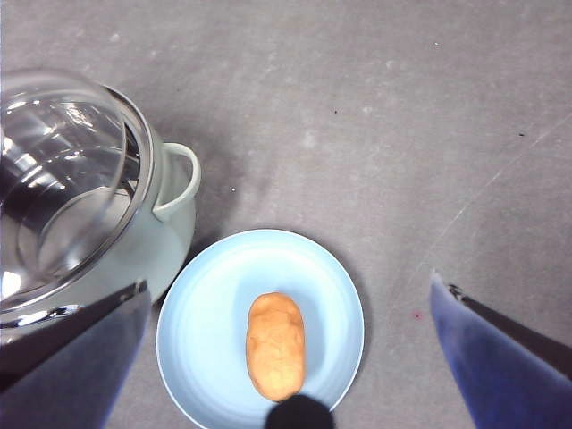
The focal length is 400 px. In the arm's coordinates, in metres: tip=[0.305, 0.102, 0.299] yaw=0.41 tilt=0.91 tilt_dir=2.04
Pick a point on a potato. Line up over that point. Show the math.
Potato: at (274, 335)
Where the gripper would land: (310, 394)
Offset right in the picture ≈ -0.029 m
Offset up in the picture ≈ 0.041 m
Picture right, in the arm's axes = (cos(yaw), sin(yaw)) = (cos(0.41), sin(0.41)) = (0.917, 0.399)
Picture up, in the arm's axes = (-sin(yaw), cos(yaw)) = (-0.399, 0.917)
Move = offset right × picture right + offset up × picture up = -0.029 × (0.917, 0.399) + 0.041 × (-0.399, 0.917) = (-0.043, 0.026) m
Target = tip + move = (0.305, 0.102) + (-0.043, 0.026) = (0.262, 0.128) m
Length of the move = √((-0.043)² + 0.026²) = 0.050 m
Lined up before the move (within 0.02 m)? 0.050 ≥ 0.02, so no
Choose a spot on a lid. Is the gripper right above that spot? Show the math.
Lid: at (63, 160)
Where the gripper would land: (310, 394)
Offset right in the picture ≈ -0.271 m
Offset up in the picture ≈ 0.231 m
Picture right, in the arm's axes = (cos(yaw), sin(yaw)) = (cos(0.41), sin(0.41)) = (0.917, 0.399)
Picture up, in the arm's axes = (-sin(yaw), cos(yaw)) = (-0.399, 0.917)
Move = offset right × picture right + offset up × picture up = -0.271 × (0.917, 0.399) + 0.231 × (-0.399, 0.917) = (-0.341, 0.104) m
Target = tip + move = (0.305, 0.102) + (-0.341, 0.104) = (-0.036, 0.206) m
Length of the move = √((-0.341)² + 0.104²) = 0.357 m
Lined up (within 0.02 m)? 0.357 ≥ 0.02, so no
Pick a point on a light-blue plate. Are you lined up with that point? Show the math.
Light-blue plate: at (203, 321)
Where the gripper would land: (310, 394)
Offset right in the picture ≈ -0.110 m
Offset up in the picture ≈ 0.068 m
Picture right, in the arm's axes = (cos(yaw), sin(yaw)) = (cos(0.41), sin(0.41)) = (0.917, 0.399)
Picture up, in the arm's axes = (-sin(yaw), cos(yaw)) = (-0.399, 0.917)
Move = offset right × picture right + offset up × picture up = -0.110 × (0.917, 0.399) + 0.068 × (-0.399, 0.917) = (-0.128, 0.018) m
Target = tip + move = (0.305, 0.102) + (-0.128, 0.018) = (0.177, 0.120) m
Length of the move = √((-0.128)² + 0.018²) = 0.129 m
Lined up (within 0.02 m)? 0.129 ≥ 0.02, so no
